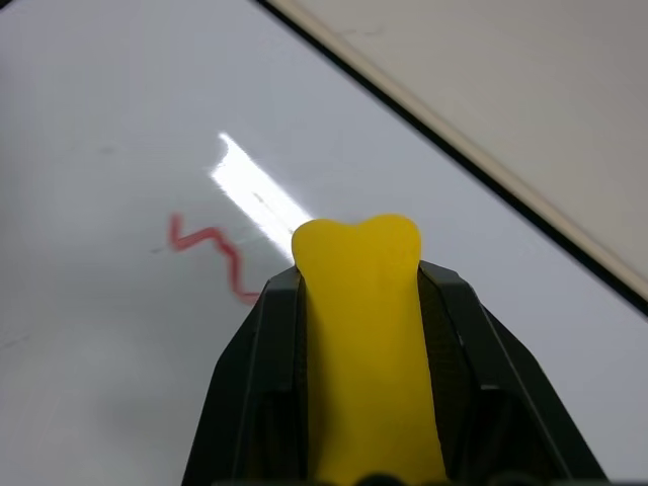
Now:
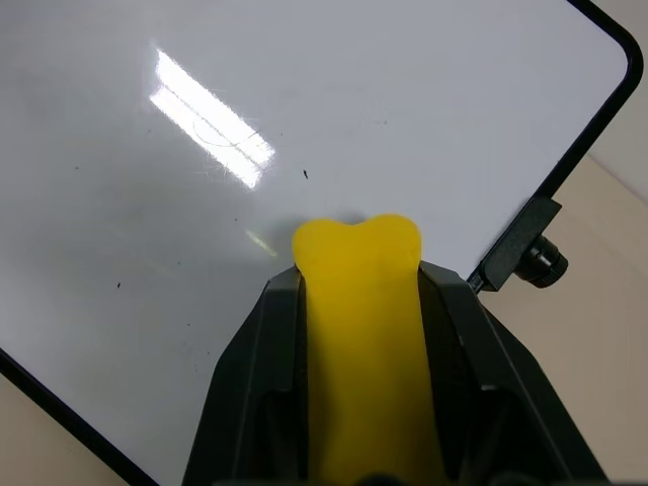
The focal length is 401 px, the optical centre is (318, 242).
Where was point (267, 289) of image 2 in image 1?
on the gripper
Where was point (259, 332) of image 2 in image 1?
on the gripper
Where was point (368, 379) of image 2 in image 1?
moved
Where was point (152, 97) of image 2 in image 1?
hidden
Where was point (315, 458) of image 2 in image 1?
on the gripper
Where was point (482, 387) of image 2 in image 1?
on the gripper
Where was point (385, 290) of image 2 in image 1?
moved
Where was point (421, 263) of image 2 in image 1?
on the gripper
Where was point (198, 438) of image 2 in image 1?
on the gripper
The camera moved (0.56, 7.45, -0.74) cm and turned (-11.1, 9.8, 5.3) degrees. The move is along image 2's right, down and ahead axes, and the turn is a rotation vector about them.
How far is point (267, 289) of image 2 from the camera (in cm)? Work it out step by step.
In image 1: it moves with the camera, so can't triangulate
Depth ≈ 8.3 cm
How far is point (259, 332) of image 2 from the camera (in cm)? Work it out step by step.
In image 1: it moves with the camera, so can't triangulate
Depth ≈ 7.1 cm
